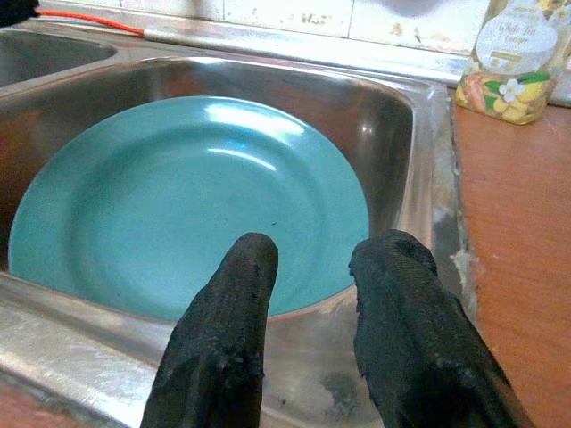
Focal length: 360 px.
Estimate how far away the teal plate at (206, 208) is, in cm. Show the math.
Physical size: about 21.8 cm
Edge pixels: (19, 208), (366, 208)
Size in the image = 366 - 19 = 347 px
Distance from the camera = focal length * physical size / size in the image = 360 * 21.8 / 347 = 22.6 cm
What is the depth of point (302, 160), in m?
0.279
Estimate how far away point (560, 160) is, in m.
0.274
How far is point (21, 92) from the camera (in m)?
0.321
